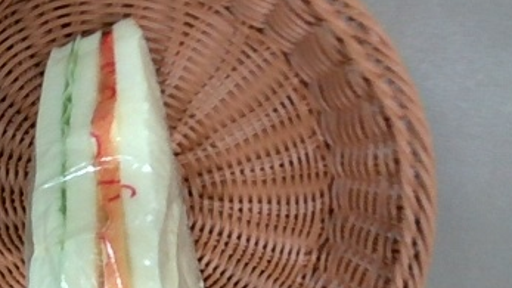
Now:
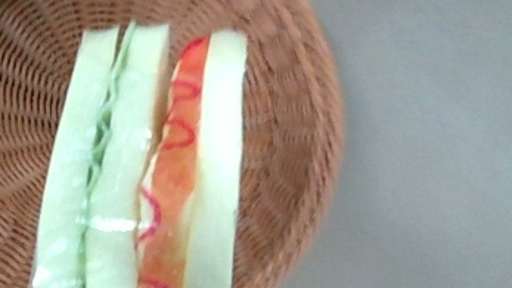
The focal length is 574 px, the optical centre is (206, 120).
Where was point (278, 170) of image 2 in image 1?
[345, 205]
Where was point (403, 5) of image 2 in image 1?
out of view
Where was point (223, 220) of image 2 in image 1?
moved
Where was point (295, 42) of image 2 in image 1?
[339, 36]
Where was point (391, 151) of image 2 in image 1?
[472, 143]
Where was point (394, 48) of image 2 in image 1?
[445, 17]
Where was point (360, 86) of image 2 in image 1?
[415, 74]
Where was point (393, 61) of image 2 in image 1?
[447, 33]
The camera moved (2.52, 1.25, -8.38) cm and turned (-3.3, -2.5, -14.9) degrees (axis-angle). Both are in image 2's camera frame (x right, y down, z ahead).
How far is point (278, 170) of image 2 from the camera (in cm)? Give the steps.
Match in image 1: (345, 205)
Lens distortion: small
Without the rotation = (345, 205) rotated by (3.3, 2.5, 14.9) degrees = (348, 209)
Parallax in x = 348 - 278 = 70 px
Pixels from centre = 348 - 206 = 142 px
Depth = (focal length * move right - pixels from centre * move ahead) / parallax = (574 * 2.52 - 142 * (-8.38)) / 70 = (1446.48 - (-1189.96)) / 70 = 2636.44 / 70 = 37.7 cm
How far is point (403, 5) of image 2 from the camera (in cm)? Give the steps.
Match in image 1: out of view, so can't triangulate
Depth by eye: about 36.0 cm
